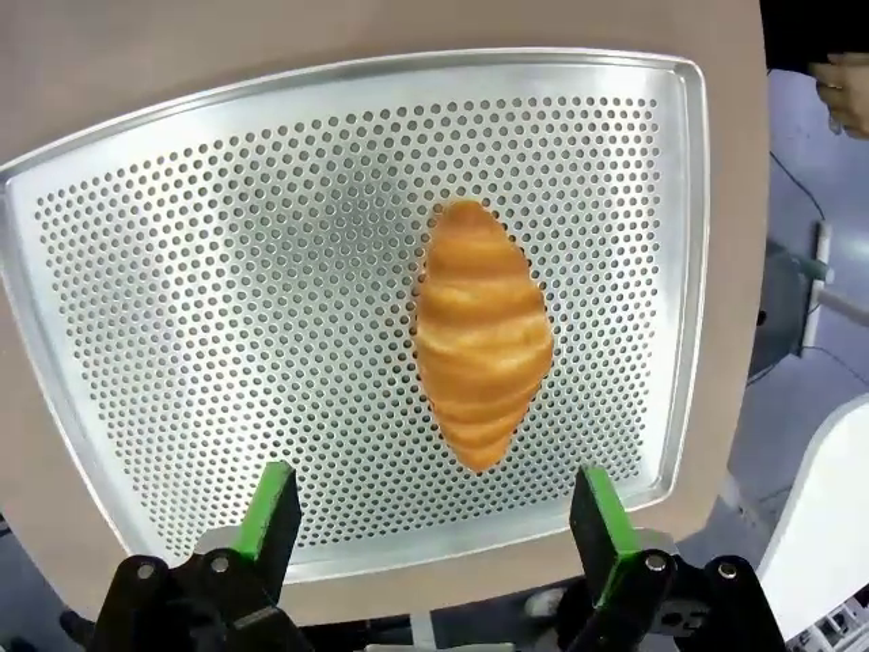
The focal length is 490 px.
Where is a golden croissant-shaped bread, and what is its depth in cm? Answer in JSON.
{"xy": [481, 333], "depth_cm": 22.0}
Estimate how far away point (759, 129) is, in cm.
24.7
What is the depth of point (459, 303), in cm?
22.0
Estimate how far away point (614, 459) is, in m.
0.322
